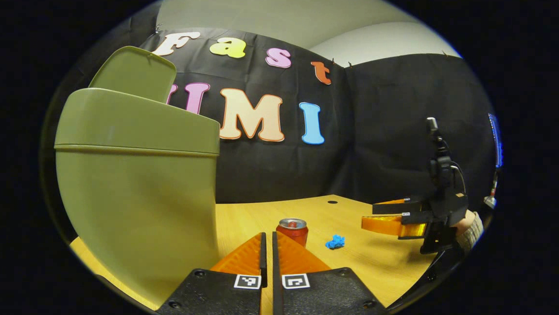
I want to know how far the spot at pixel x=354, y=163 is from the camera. roughly 37.1 inches
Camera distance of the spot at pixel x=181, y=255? roughly 4.2 inches
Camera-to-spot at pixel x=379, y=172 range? roughly 31.7 inches
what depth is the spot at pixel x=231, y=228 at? roughly 15.4 inches
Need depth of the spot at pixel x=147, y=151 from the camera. roughly 3.3 inches
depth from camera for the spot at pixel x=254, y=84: roughly 28.7 inches
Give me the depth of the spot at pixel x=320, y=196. roughly 34.1 inches
